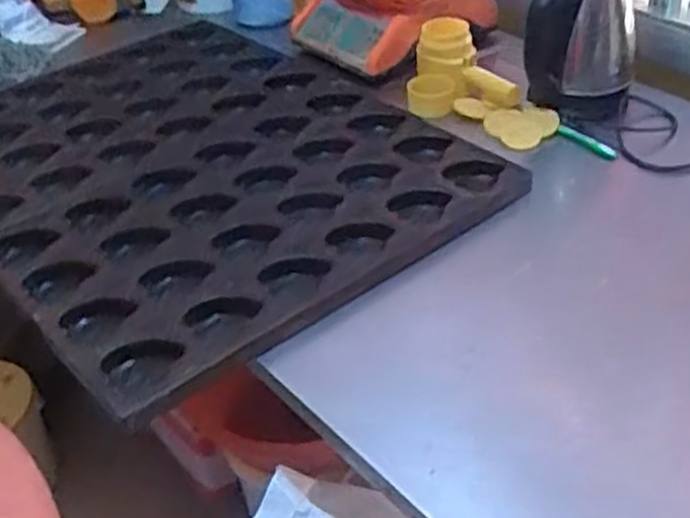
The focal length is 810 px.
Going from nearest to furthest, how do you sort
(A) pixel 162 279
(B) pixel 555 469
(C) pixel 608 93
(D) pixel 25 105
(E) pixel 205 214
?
(B) pixel 555 469
(A) pixel 162 279
(E) pixel 205 214
(C) pixel 608 93
(D) pixel 25 105

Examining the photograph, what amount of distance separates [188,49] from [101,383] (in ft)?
2.793

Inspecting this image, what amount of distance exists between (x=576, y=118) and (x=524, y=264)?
0.310 m

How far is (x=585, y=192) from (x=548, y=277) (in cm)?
18.0

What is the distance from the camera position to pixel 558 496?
27.72 inches

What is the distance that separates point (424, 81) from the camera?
1276 mm

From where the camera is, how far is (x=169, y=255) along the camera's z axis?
1.012m

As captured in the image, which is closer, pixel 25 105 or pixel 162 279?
pixel 162 279

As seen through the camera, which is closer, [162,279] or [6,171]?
[162,279]

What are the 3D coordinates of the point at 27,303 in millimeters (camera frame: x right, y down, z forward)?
(-358, 51, 950)

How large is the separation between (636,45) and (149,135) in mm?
765

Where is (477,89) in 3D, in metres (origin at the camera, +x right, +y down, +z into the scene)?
(0.202, -0.256, 1.245)

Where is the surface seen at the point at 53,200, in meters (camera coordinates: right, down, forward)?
(-0.405, -0.080, 1.178)

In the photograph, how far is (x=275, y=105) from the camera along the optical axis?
52.06 inches

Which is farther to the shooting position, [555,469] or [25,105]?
[25,105]

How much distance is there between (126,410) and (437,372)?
1.054ft

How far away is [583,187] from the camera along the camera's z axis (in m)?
1.113

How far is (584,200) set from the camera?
1098 millimetres

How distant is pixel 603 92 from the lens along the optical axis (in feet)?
3.932

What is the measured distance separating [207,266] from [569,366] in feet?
1.438

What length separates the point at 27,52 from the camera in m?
1.526

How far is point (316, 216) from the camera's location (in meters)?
1.078

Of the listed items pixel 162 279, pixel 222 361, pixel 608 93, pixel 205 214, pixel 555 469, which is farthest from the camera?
pixel 608 93
